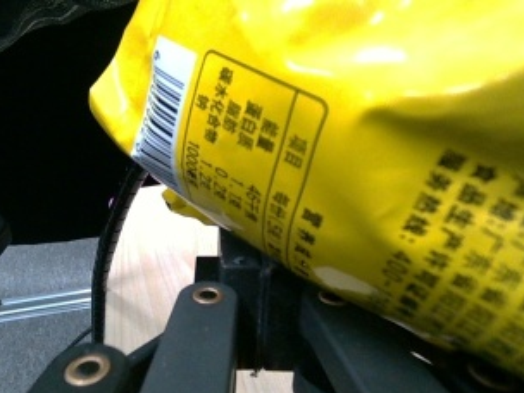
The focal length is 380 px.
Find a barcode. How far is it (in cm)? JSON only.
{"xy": [154, 145], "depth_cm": 7.5}
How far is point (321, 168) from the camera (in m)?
0.056
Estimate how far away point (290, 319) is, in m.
0.080
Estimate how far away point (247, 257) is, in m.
0.082
